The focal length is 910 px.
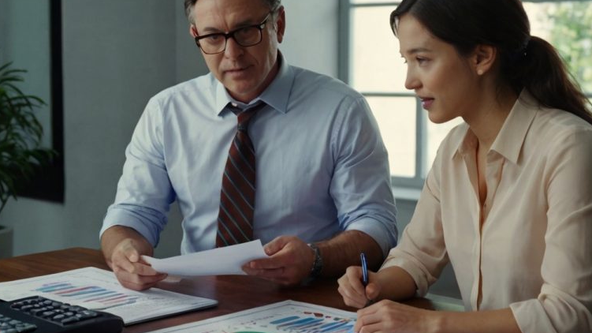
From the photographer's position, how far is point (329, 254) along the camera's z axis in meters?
2.01

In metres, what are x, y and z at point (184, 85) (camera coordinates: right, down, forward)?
(-0.32, -0.23, 2.56)

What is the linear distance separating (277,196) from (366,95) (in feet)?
7.30

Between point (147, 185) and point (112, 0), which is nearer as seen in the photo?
point (147, 185)

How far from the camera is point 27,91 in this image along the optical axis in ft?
16.9

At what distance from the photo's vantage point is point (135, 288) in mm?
1848

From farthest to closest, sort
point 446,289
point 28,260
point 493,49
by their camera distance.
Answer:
point 446,289 → point 28,260 → point 493,49

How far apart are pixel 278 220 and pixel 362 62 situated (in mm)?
2261

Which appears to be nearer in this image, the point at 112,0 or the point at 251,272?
the point at 251,272

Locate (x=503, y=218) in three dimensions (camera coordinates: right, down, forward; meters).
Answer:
(0.38, 0.10, 1.70)

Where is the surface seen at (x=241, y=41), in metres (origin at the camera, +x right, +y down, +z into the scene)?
(-0.14, -0.32, 2.31)

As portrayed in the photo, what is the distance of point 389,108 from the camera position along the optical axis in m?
4.42

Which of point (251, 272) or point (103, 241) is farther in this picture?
point (103, 241)

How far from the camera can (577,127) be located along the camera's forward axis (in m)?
1.62

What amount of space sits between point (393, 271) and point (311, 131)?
2.23ft

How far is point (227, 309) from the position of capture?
1.69m

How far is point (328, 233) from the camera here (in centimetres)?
241

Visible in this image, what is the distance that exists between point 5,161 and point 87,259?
2.81 m

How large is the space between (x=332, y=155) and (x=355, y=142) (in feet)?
0.23

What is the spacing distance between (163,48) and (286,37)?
2.25ft

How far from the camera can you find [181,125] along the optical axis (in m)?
2.48

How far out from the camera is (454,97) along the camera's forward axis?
173 centimetres

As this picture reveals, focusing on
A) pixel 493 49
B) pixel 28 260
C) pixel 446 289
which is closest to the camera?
pixel 493 49
